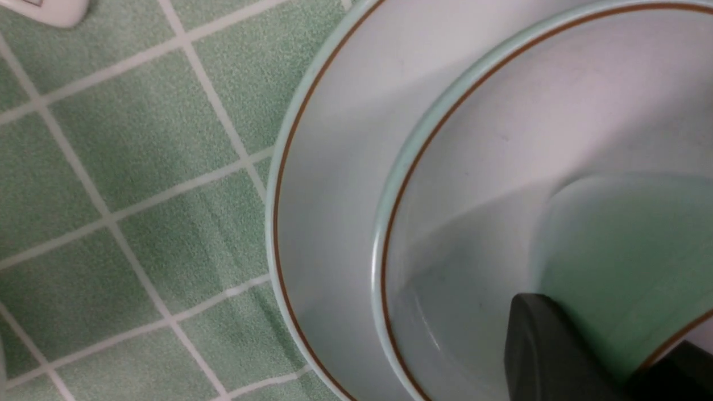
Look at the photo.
| camera depth of the bowl at (479, 166) (centimeters) | 16 |
